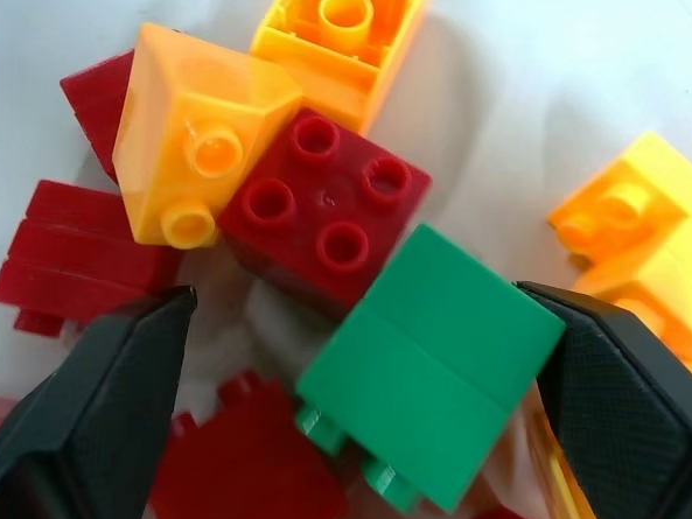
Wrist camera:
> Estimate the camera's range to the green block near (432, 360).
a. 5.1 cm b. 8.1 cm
b
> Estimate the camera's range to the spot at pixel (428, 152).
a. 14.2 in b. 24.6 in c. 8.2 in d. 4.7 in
d
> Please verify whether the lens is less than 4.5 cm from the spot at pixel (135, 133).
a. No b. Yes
a
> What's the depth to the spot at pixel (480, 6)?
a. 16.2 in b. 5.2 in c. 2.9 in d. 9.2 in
b
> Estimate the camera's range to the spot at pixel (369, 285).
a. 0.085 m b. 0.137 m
a
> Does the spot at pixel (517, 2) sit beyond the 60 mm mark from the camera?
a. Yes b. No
a
